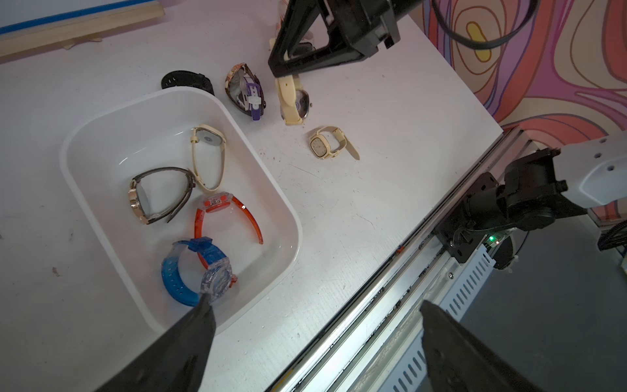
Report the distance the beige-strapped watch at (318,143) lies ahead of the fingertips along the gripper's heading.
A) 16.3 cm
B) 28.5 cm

B)

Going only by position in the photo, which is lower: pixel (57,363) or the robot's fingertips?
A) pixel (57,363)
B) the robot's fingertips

A)

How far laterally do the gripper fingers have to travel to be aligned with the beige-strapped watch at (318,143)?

right: 0.7 cm

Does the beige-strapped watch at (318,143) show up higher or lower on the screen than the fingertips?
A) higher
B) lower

A)

